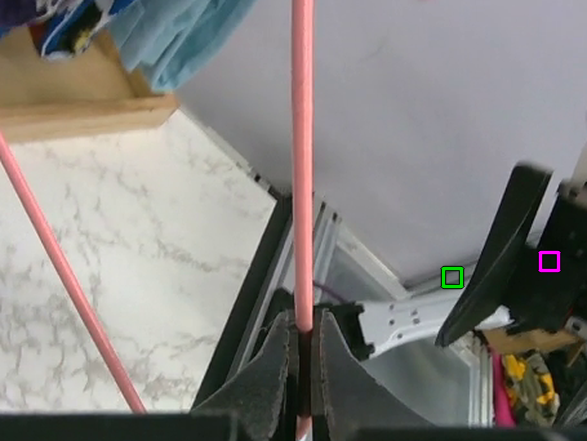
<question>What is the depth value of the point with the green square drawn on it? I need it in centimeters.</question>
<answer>Approx. 89.2 centimeters.</answer>
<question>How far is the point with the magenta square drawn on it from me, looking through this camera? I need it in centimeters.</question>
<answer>Approx. 30.9 centimeters.</answer>
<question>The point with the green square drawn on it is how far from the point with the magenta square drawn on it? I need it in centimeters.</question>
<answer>Approx. 60.1 centimeters.</answer>
